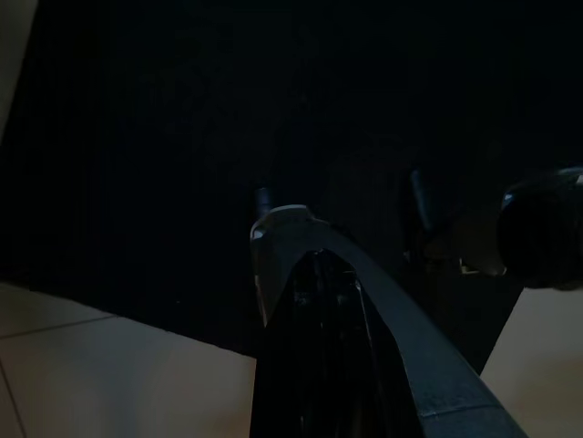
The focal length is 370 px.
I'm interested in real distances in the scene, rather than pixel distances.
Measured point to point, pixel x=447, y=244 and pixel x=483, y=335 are 40.0 cm apart.
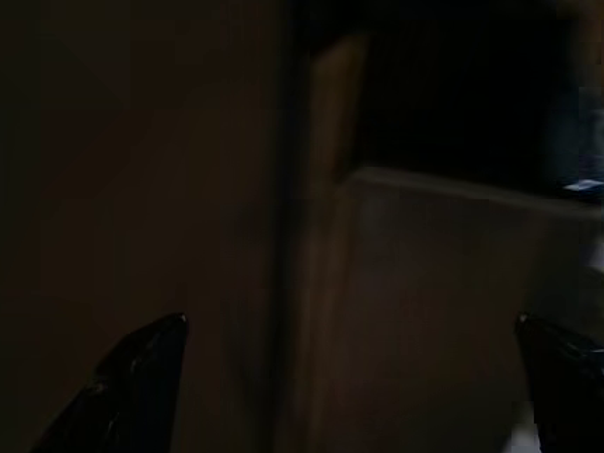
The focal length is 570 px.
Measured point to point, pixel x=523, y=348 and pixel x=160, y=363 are 6.8 cm apart.
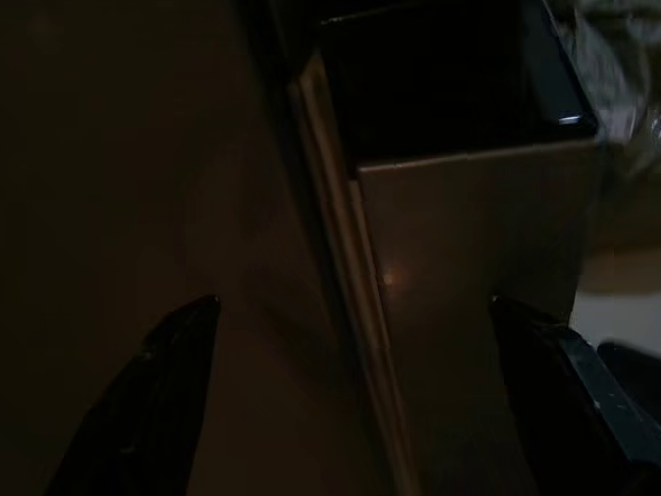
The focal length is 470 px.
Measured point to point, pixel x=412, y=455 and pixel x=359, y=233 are 9.0 cm apart.
